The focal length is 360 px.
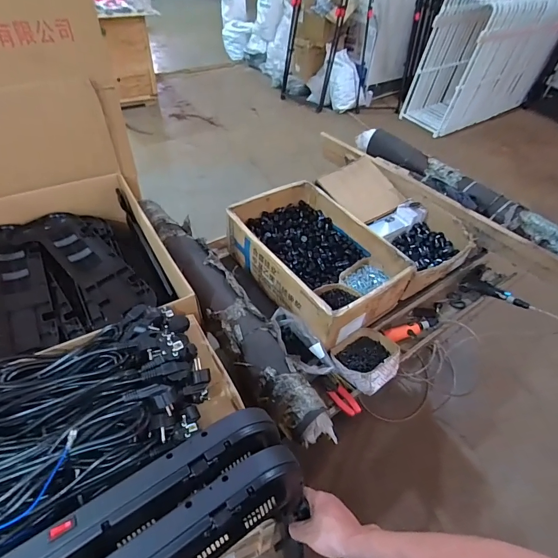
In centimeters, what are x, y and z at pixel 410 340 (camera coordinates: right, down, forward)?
(42.0, 19.5, 114.0)

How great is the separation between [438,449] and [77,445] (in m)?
1.49

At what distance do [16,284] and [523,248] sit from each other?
1530mm

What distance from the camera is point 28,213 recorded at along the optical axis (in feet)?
3.42

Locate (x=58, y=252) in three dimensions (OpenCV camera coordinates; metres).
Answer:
(-0.570, -0.069, 0.969)

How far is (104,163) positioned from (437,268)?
3.495 feet

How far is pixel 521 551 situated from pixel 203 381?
447 millimetres

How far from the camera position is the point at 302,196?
1.34 meters

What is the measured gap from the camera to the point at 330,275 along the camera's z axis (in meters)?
1.18

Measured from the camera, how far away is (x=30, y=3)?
77.3 centimetres

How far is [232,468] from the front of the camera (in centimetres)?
47.7

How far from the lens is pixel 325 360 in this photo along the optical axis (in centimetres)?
96.5

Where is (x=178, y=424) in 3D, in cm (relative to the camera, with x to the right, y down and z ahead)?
(-14.6, 21.3, 53.5)

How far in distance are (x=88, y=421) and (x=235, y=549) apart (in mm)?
757

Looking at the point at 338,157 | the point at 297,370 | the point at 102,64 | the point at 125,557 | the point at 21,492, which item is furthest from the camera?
the point at 338,157

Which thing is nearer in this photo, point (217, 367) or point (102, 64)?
point (217, 367)

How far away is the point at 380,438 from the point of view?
5.241 ft

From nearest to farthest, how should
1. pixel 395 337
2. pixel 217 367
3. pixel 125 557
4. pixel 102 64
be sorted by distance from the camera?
1. pixel 125 557
2. pixel 217 367
3. pixel 102 64
4. pixel 395 337

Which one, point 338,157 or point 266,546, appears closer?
point 266,546

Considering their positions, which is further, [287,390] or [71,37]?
[71,37]

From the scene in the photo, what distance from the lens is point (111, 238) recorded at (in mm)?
998

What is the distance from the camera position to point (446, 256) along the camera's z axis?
1309 millimetres

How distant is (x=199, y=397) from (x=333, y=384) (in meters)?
0.49
